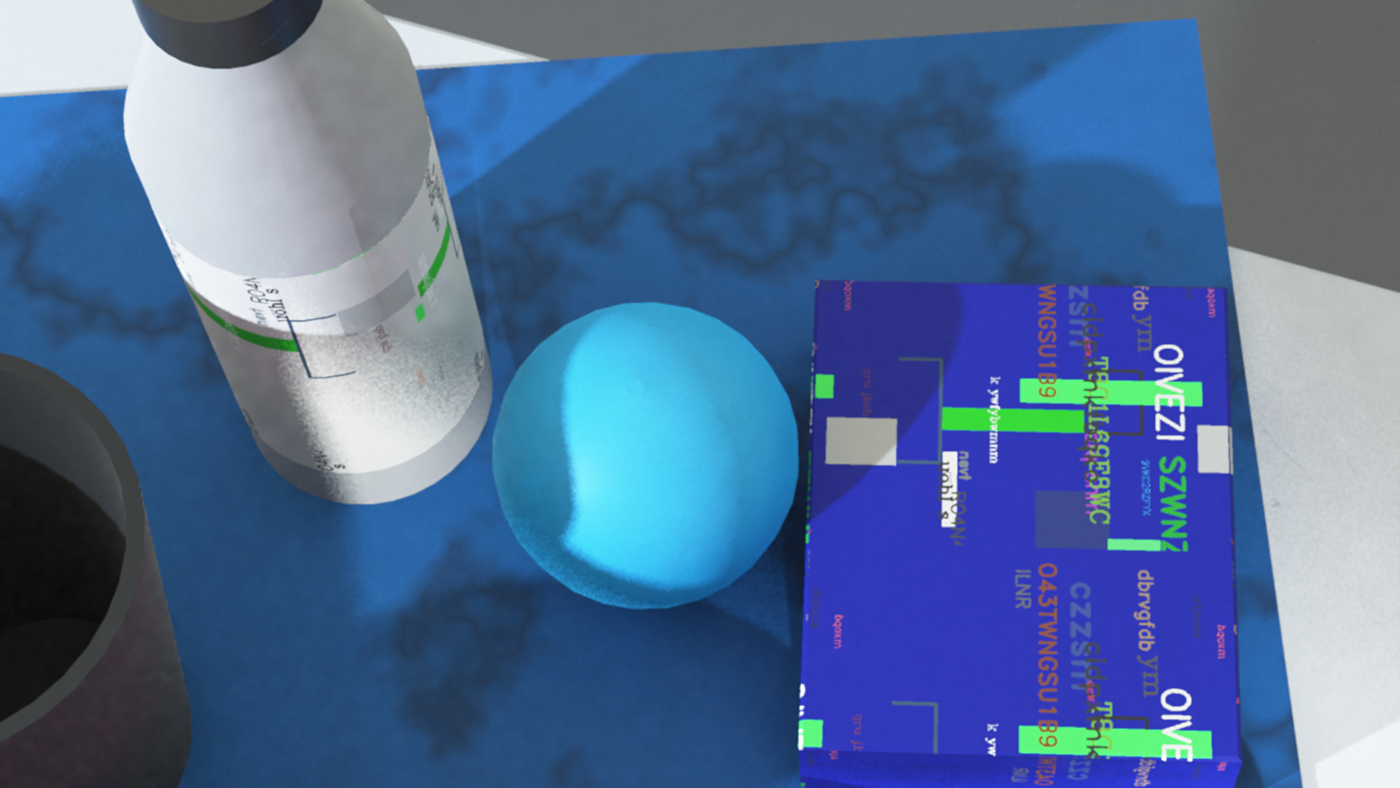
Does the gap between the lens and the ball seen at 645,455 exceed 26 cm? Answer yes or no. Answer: Yes.
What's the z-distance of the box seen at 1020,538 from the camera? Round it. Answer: Estimated at 55 cm.
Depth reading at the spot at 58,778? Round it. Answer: Close to 50 cm.
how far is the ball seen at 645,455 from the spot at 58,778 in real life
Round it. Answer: Roughly 11 cm in a straight line.
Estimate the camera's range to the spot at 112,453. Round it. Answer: It's 49 cm away.
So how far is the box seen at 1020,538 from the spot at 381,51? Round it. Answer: About 15 cm.
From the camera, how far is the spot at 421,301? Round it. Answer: Somewhere near 53 cm.
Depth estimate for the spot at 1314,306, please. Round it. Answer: About 60 cm from the camera.
